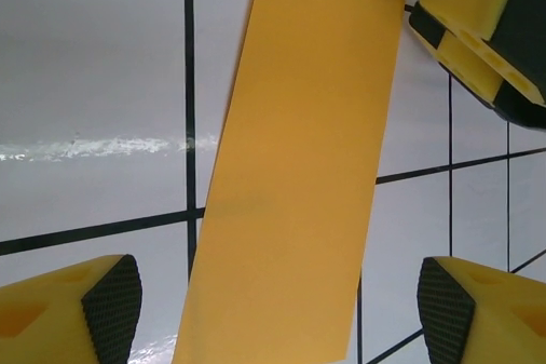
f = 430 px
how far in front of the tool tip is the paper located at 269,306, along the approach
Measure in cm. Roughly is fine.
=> 6 cm
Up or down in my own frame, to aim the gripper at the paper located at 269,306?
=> down
